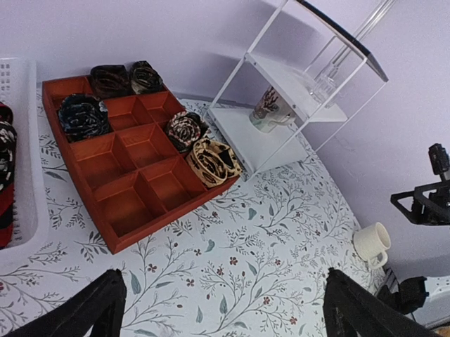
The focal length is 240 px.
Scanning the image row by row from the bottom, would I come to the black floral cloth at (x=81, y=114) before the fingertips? no
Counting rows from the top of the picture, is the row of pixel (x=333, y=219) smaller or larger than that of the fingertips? smaller
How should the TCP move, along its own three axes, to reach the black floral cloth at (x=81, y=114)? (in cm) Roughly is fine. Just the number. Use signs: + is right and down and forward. (-23, -2, +27)
